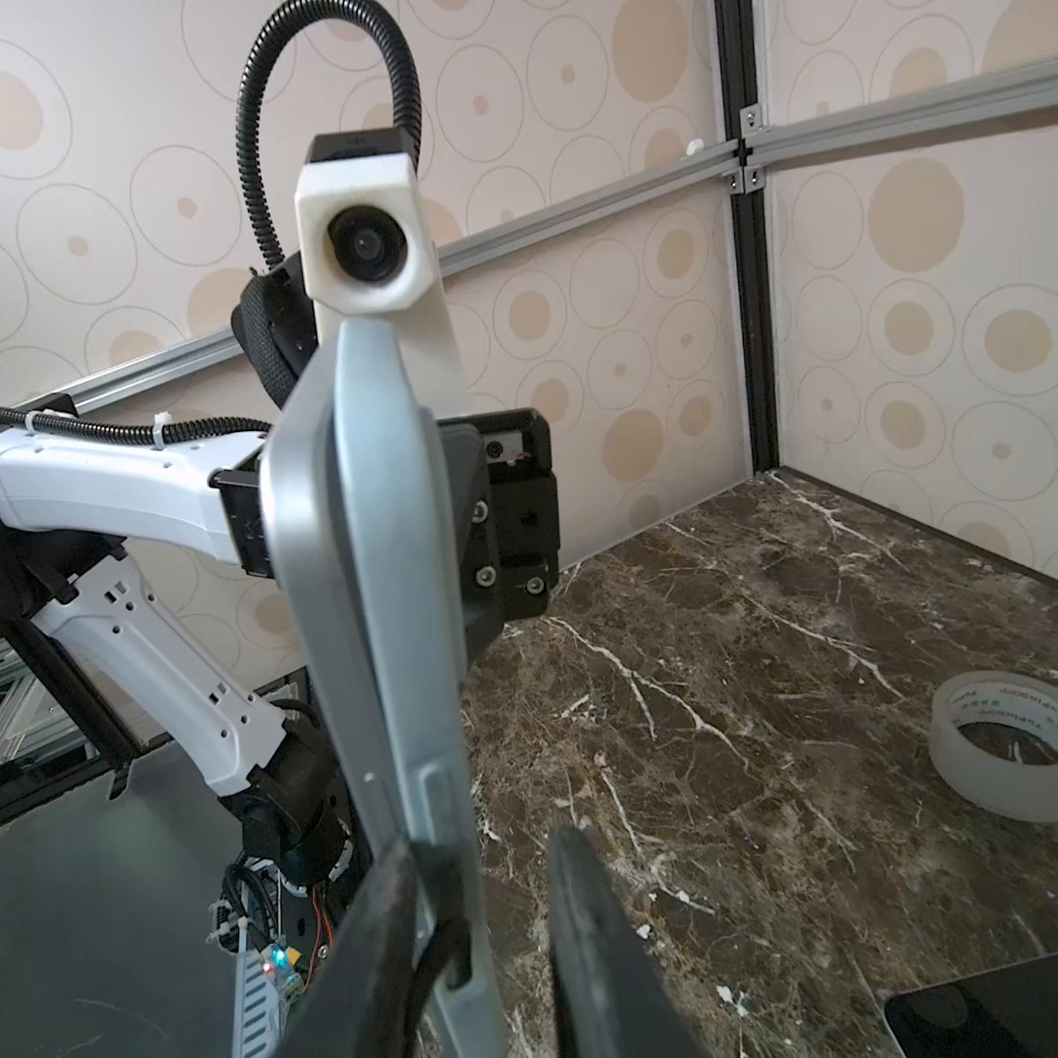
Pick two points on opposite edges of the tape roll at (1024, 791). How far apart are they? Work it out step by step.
Real size: about 10.6 cm
Opposite edges: (996, 813), (1029, 678)
Apparent size = sqrt((1029 - 996)^2 + (813 - 678)^2) = 139 px
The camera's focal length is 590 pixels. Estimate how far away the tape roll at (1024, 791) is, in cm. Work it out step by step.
Distance = focal length * real size / apparent size = 590 * 10.6 / 139 = 45.0 cm
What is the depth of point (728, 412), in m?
0.928
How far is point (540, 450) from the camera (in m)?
0.211
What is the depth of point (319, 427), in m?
0.076
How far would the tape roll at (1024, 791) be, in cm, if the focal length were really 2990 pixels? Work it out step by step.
Distance = focal length * real size / apparent size = 2990 * 10.6 / 139 = 228.0 cm
